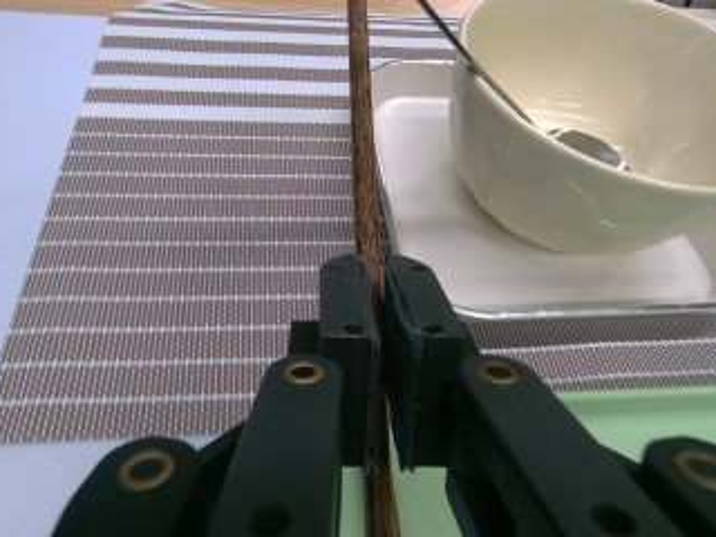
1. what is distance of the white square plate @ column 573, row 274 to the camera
The white square plate @ column 573, row 274 sits about 206 millimeters away.
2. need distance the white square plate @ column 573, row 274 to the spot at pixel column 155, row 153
Best guess: 189 millimeters.
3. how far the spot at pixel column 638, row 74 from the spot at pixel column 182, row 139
206 millimeters
